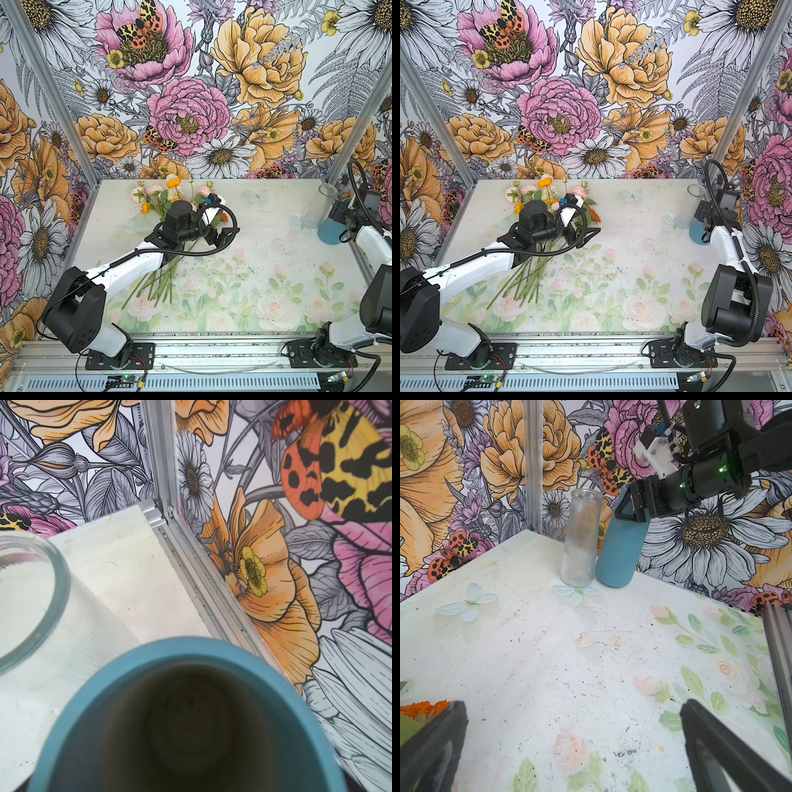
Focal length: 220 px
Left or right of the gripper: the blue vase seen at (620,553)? right
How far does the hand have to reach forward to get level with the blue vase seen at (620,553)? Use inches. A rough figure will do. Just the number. 16
